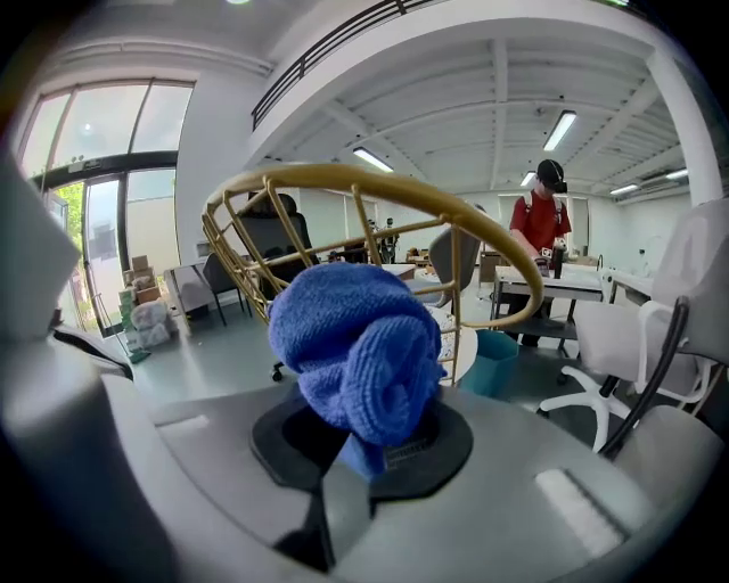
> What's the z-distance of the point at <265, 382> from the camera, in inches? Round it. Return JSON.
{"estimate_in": 34}
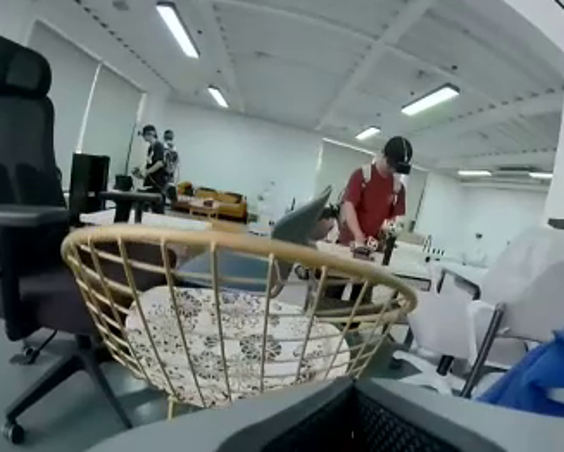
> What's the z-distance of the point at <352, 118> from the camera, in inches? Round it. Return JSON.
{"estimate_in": 188}
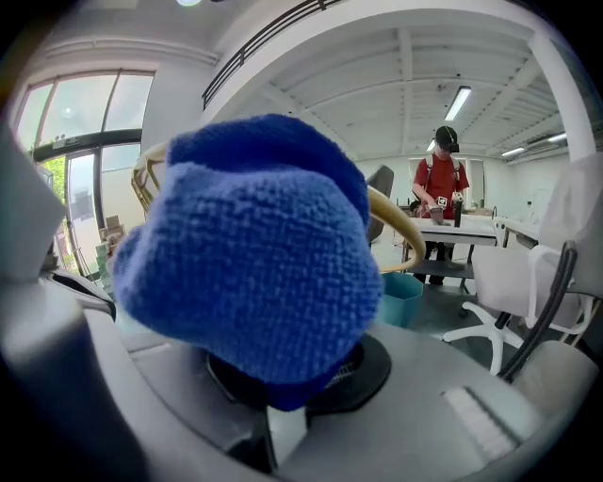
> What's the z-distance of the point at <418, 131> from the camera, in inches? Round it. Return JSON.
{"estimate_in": 103}
